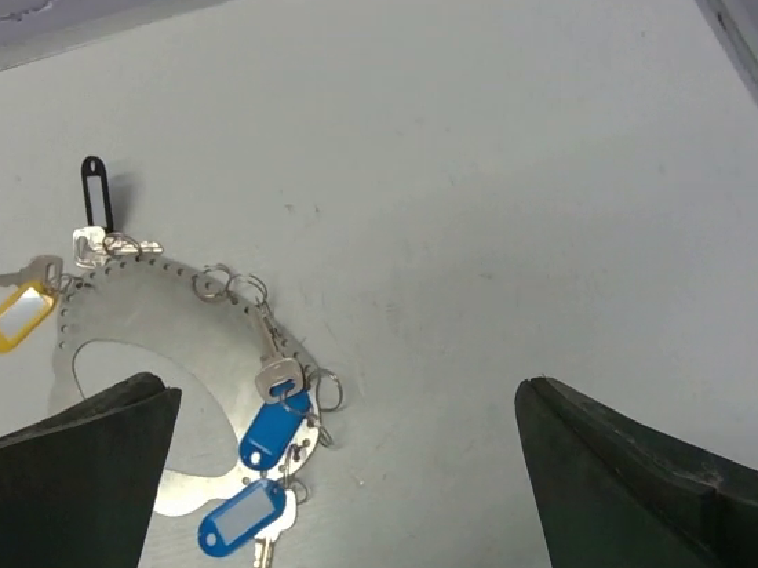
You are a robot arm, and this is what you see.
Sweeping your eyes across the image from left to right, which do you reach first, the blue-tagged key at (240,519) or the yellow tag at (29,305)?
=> The yellow tag.
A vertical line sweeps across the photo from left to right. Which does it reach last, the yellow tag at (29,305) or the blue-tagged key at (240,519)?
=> The blue-tagged key.
